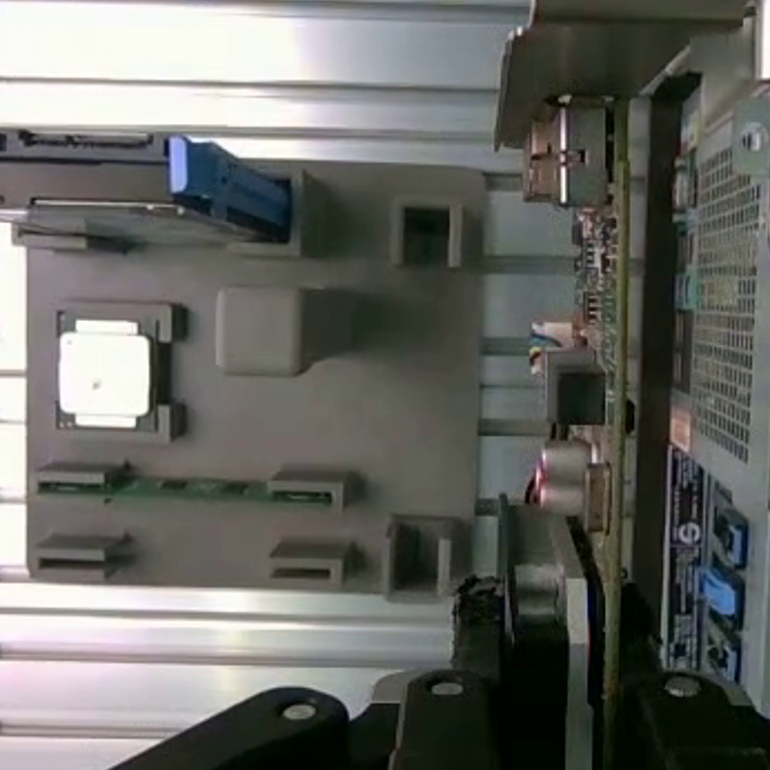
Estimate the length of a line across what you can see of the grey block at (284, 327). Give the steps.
Real size ≈ 2.8 cm
Endpoints: (284, 288), (284, 374)
Apparent size = 374 − 288 = 86 px
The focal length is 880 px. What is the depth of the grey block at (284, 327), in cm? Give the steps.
Distance = focal length × real size / apparent size = 880 × 2.8 / 86 = 28.7 cm
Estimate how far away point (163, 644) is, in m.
0.437
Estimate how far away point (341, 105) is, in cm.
42.1
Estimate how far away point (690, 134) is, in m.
0.385
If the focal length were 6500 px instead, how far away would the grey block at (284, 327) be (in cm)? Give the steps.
Distance = focal length × real size / apparent size = 6500 × 2.8 / 86 = 211.6 cm
